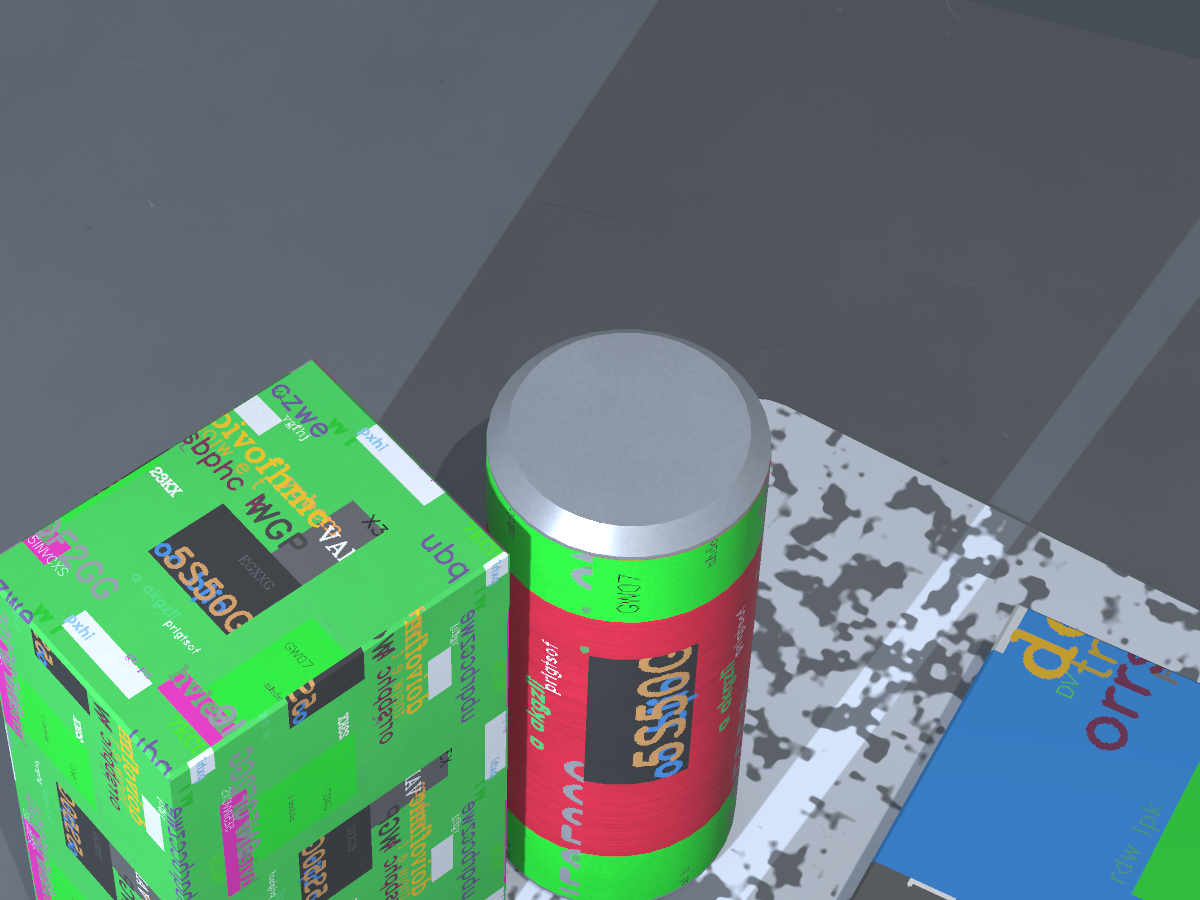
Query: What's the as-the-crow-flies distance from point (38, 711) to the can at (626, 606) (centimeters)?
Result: 11.1
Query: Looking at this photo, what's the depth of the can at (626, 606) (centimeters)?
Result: 71.8
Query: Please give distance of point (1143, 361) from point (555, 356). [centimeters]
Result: 22.1
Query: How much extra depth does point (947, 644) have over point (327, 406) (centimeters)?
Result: 12.9
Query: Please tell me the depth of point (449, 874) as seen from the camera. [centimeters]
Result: 77.8
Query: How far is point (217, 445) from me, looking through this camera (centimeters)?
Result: 71.8
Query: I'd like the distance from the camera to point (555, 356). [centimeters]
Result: 72.7
